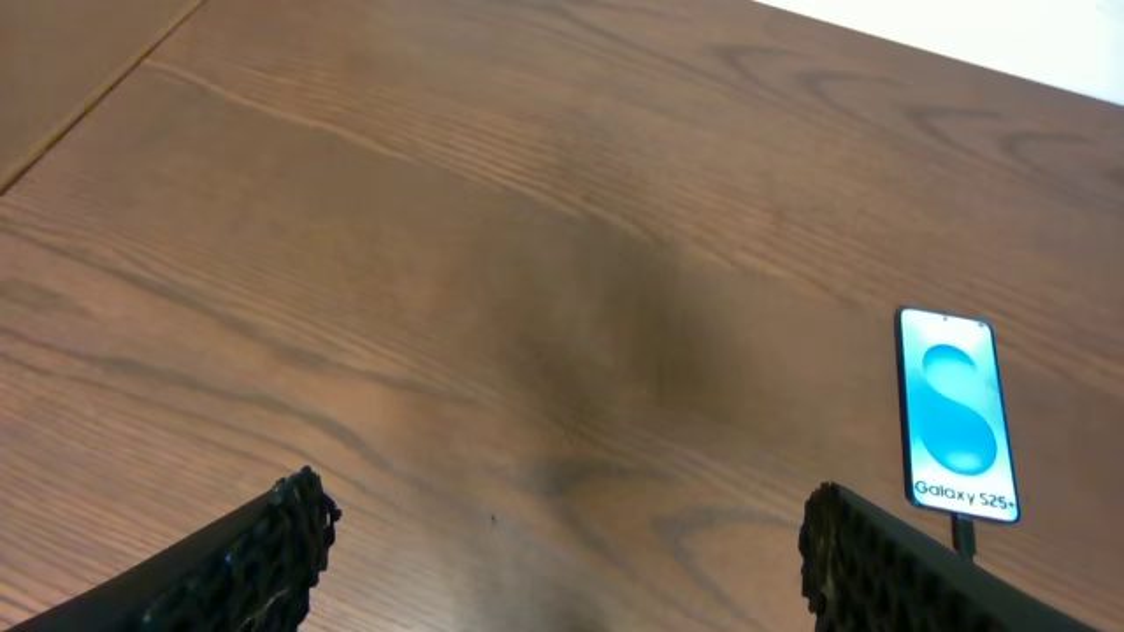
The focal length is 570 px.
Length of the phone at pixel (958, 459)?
153 millimeters
